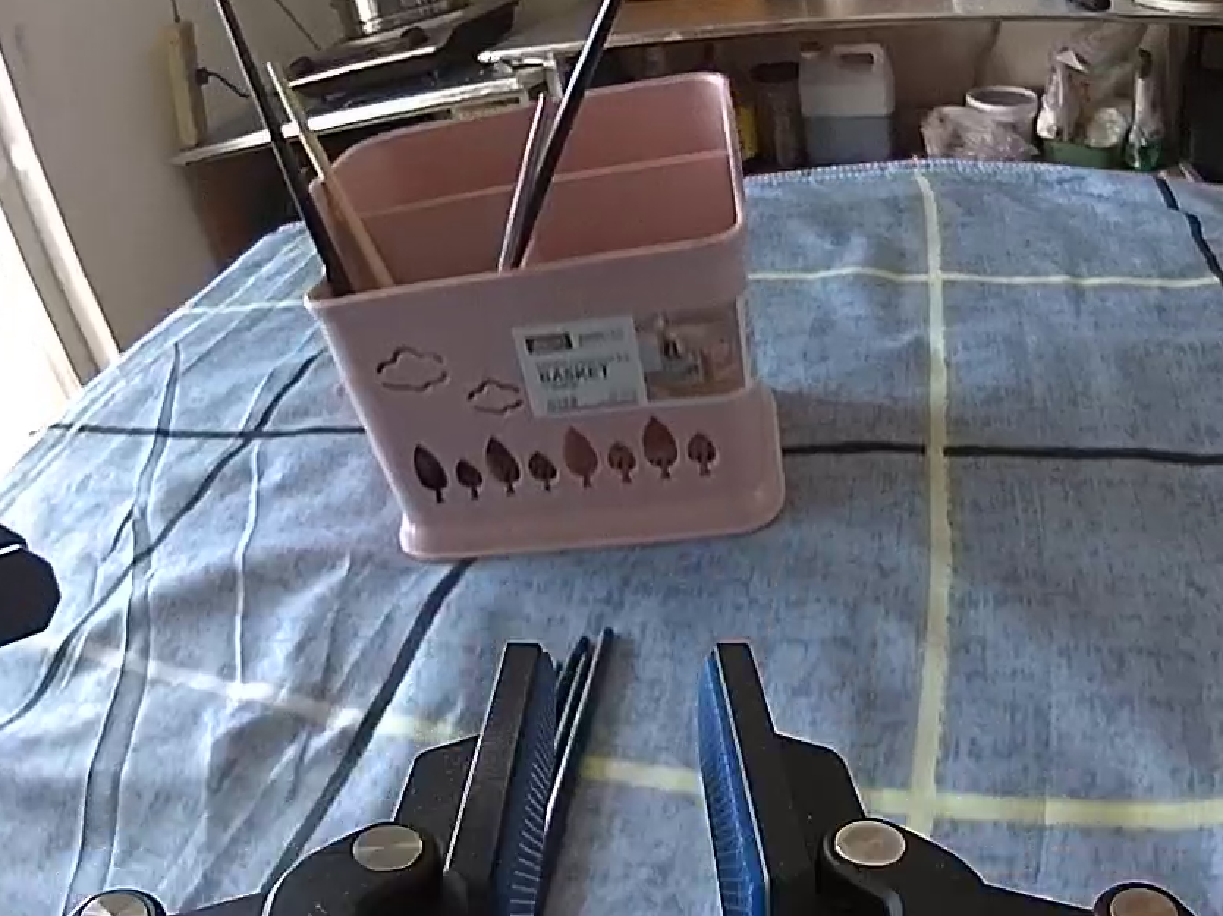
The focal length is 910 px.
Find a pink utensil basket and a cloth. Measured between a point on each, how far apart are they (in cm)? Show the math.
Pink utensil basket: pixel (571, 399), depth ≈ 29.5 cm
Cloth: pixel (1125, 578), depth ≈ 25.2 cm
Difference across the image ≈ 18.5 cm
Depth difference = 29.5 - 25.2 = 4.3 cm
Straight-line distance = √(difference across the image² + depth difference²) = √(18.5² + 4.3²) = 19.0 cm
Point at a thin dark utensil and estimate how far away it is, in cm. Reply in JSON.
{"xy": [538, 167], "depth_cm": 24.7}
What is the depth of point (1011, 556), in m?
0.27
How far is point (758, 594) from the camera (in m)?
0.28
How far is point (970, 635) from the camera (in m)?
0.25
